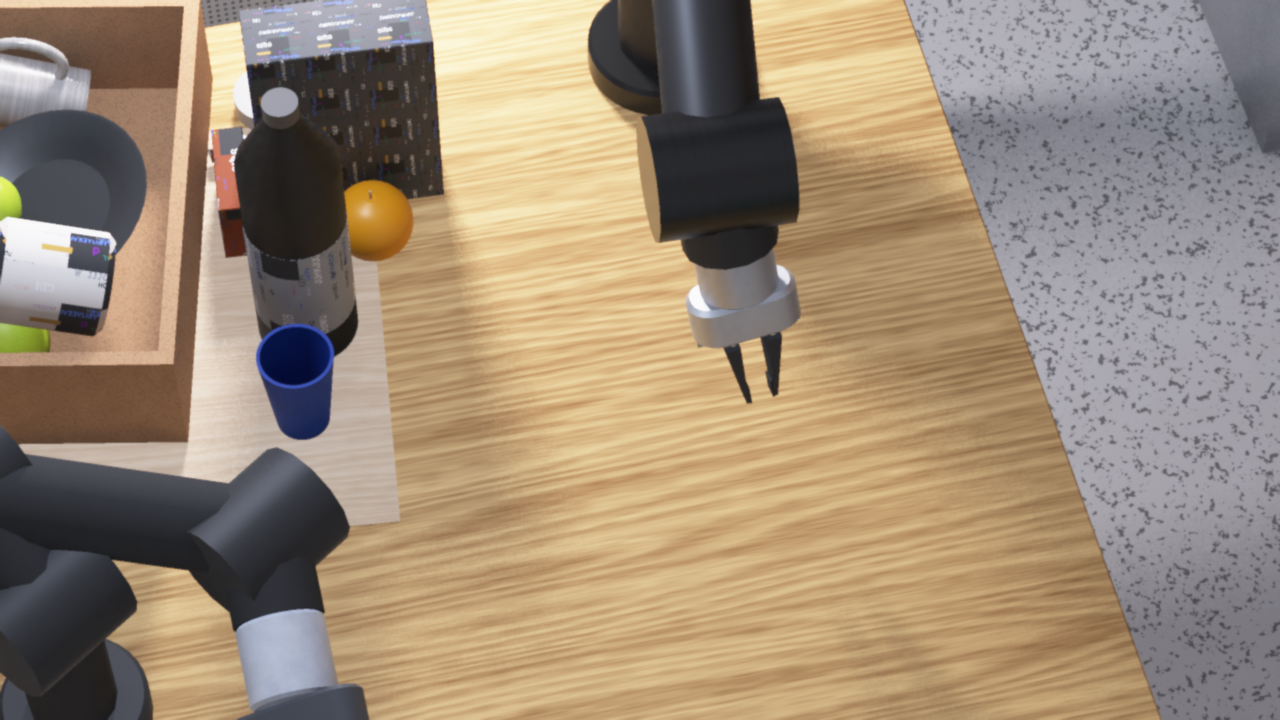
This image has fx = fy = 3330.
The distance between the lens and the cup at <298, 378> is two hundred eighty-seven centimetres.
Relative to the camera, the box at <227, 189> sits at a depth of two hundred ninety-three centimetres.
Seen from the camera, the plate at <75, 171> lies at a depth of two hundred ninety-four centimetres.
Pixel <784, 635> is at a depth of two hundred seventy-six centimetres.
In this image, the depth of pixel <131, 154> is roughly two hundred ninety-one centimetres.
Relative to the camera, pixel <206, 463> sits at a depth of two hundred eighty-five centimetres.
